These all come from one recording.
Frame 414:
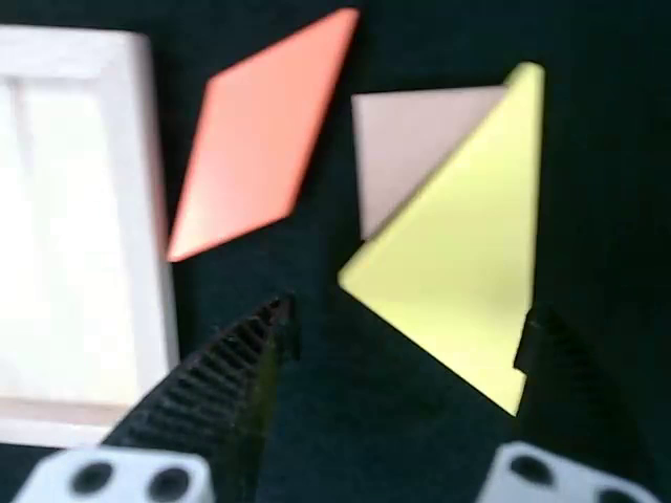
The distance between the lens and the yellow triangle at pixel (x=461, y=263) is 127 mm.
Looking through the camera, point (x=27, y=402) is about 153 mm away.
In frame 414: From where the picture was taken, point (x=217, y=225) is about 123 mm away.
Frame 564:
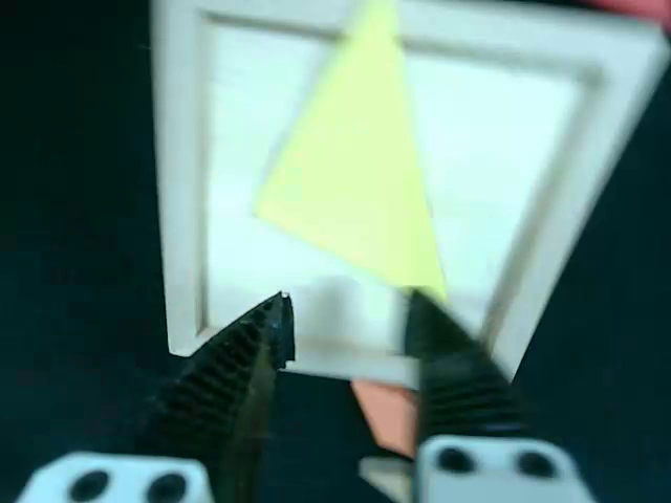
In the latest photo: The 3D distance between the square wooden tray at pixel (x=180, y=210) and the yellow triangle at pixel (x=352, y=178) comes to 56 mm.
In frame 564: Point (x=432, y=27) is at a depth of 127 mm.
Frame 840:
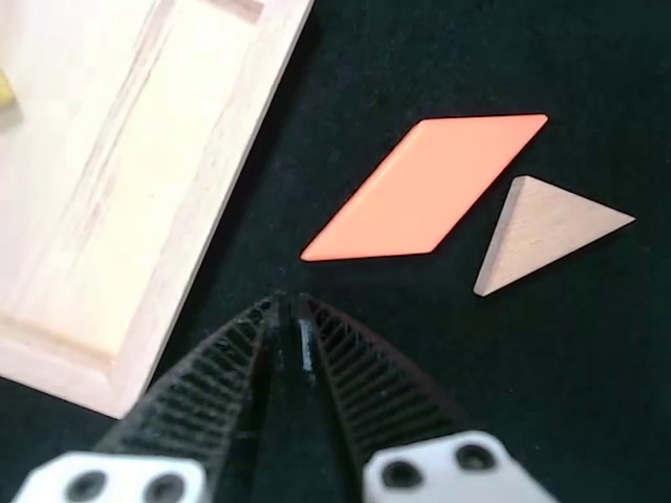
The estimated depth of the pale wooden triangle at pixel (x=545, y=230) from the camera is 135 mm.
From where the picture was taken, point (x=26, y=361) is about 130 mm away.
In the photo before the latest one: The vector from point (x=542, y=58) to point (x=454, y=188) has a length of 43 mm.
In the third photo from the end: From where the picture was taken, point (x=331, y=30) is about 105 mm away.
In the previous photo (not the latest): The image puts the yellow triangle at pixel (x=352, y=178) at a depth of 149 mm.
